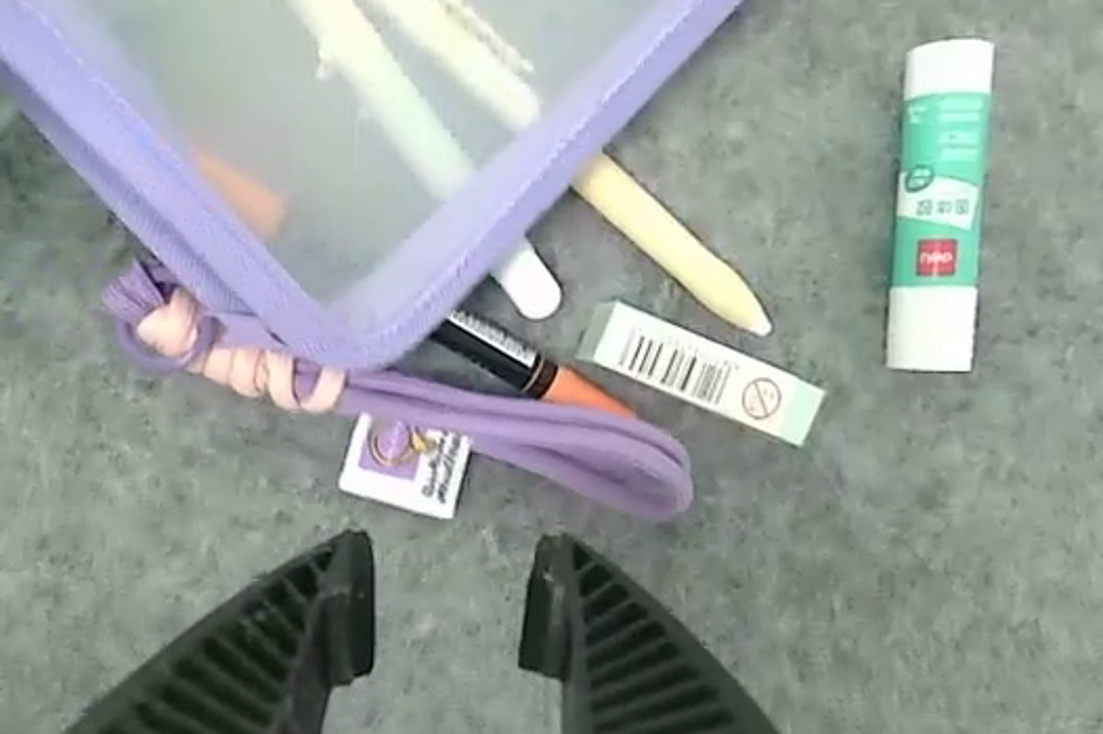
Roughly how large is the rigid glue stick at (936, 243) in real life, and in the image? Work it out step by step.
Physical span ≈ 8.1 cm
Opposite edges: (928, 369), (951, 41)
Span in pixels = √((951 - 928)² + (369 - 41)²) = 329 px
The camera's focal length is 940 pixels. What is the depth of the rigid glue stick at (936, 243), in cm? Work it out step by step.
Depth = focal length × physical span / span in pixels = 940 × 8.1 / 329 = 23.1 cm
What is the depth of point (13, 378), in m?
0.218
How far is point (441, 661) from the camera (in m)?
0.241
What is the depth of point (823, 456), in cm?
25.4
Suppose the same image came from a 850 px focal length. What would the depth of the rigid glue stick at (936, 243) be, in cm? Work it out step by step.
Depth = focal length × physical span / span in pixels = 850 × 8.1 / 329 = 20.9 cm
